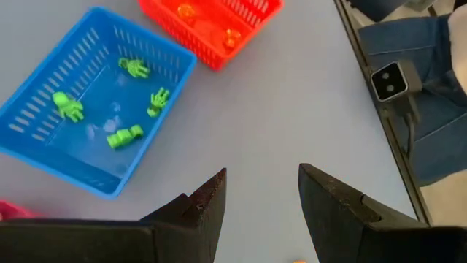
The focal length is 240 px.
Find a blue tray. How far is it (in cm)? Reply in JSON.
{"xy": [62, 145], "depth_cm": 23.4}
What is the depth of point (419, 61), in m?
0.56
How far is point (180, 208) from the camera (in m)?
0.07
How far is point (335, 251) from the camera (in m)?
0.07
